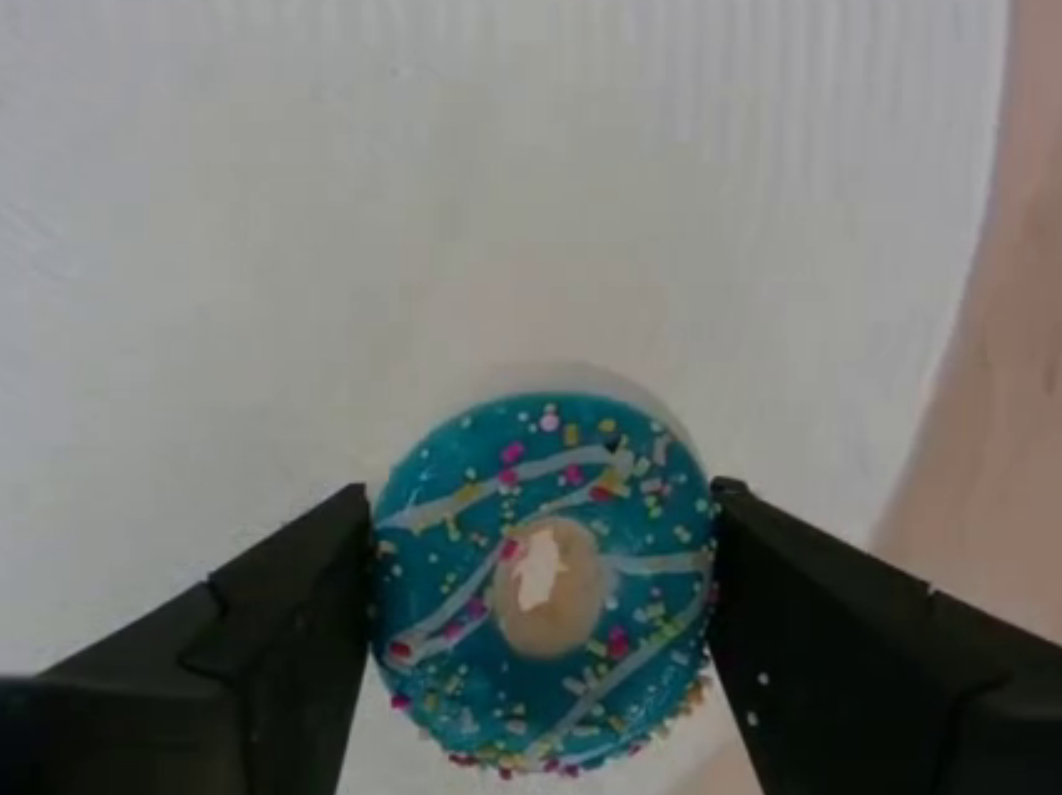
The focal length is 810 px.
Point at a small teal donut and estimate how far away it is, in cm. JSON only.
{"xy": [537, 457], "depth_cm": 8.6}
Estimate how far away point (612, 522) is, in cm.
8.7
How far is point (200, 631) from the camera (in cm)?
6.5
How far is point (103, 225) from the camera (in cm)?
12.9
